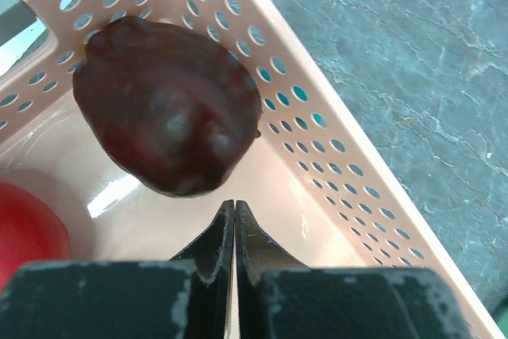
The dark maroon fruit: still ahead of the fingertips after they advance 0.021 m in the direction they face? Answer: No.
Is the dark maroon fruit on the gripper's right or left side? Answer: left
